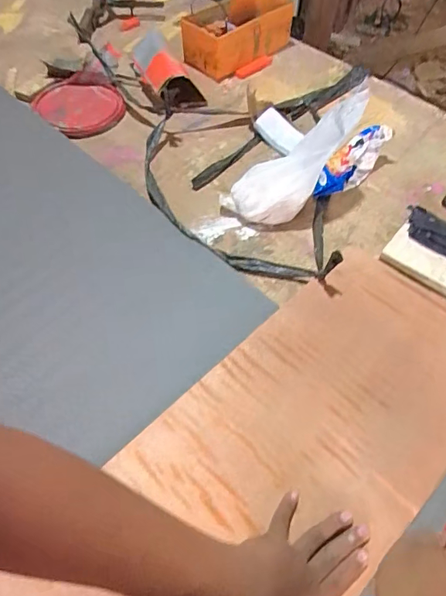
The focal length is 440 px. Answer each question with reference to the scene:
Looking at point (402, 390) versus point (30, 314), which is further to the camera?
point (30, 314)

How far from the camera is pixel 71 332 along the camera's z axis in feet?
2.063

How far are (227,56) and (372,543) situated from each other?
0.954 metres

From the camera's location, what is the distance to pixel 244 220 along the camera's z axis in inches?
28.84

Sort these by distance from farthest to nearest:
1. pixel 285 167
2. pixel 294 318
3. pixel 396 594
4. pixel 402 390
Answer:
pixel 285 167 > pixel 294 318 > pixel 402 390 > pixel 396 594

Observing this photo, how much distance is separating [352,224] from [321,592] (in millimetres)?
546

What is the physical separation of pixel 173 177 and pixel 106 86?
13.43 inches

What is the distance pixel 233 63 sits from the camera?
100.1 centimetres

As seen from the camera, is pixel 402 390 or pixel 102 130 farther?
pixel 102 130

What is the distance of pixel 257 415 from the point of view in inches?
20.75

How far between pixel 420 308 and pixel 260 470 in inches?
13.06

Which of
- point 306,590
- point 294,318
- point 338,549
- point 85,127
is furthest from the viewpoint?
point 85,127

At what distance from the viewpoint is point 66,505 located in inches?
10.08

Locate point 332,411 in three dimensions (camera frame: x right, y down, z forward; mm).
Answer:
(136, 143, 530)

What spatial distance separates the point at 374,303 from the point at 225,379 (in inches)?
9.73

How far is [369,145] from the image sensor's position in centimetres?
80.1

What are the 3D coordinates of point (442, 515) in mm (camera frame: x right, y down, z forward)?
(239, 239, 453)

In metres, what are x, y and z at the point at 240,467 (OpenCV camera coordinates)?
(0.019, 0.199, 0.486)

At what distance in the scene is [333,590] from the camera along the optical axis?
40.0 centimetres

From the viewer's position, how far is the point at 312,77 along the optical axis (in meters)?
1.045

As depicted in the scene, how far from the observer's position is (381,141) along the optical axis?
0.817 meters

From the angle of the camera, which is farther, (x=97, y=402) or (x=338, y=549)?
(x=97, y=402)

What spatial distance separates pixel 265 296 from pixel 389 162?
39.8 centimetres
